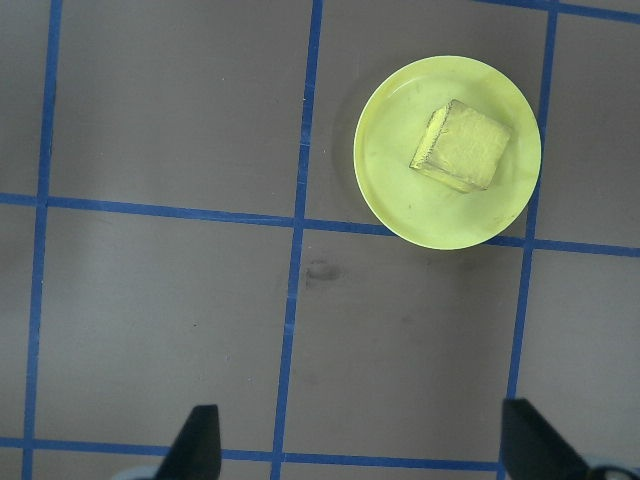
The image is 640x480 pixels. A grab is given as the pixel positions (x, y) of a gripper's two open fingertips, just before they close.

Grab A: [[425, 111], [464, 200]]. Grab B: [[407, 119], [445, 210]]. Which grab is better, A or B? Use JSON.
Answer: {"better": "A", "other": "slips"}

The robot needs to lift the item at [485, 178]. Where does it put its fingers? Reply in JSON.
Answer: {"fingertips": [[440, 99], [448, 197]]}

